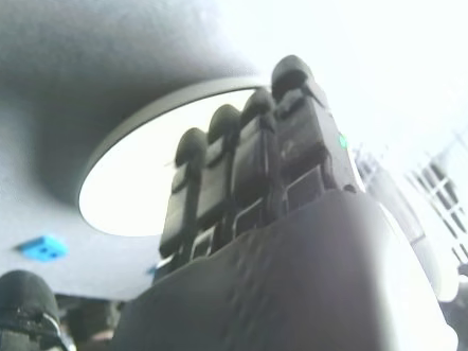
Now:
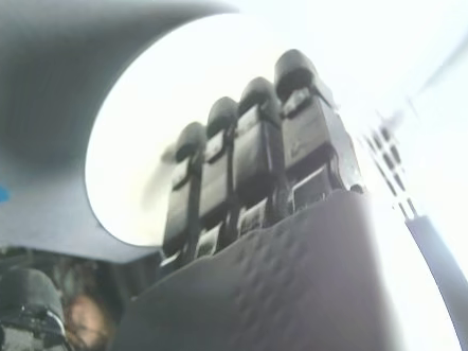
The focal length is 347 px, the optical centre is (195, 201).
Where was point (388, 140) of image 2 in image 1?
[441, 179]
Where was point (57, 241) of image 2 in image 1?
[107, 289]
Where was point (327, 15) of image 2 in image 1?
[367, 66]
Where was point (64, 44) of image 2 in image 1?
[121, 117]
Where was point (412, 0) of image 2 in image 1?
[453, 42]
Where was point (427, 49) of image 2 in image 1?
out of view
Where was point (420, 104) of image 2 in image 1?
out of view
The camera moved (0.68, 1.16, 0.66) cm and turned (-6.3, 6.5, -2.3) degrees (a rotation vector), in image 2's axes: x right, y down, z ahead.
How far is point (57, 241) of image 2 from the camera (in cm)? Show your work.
Same point in image 1: (107, 289)
Lens distortion: small
With the camera's turn undone = (107, 289) rotated by (6.3, -6.5, 2.3) degrees = (63, 247)
Disparity in x = 63 - 57 = 6 px, too small to triangulate
Depth by eye ≈ 54.2 cm
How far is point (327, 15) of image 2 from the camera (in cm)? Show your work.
Same point in image 1: (367, 66)
Lens distortion: small
With the camera's turn undone = (367, 66) rotated by (6.3, -6.5, 2.3) degrees = (333, 34)
Disparity in y = 34 - 15 = 19 px
Pixels from centre = 34 - 201 = -167 px
Depth = (focal length · move down - pixels from centre · move ahead) / disparity = (347 · 1.16 - (-167) · 0.66) / 19 = (402.52 - (-110.22)) / 19 = 512.74 / 19 = 27.0 cm
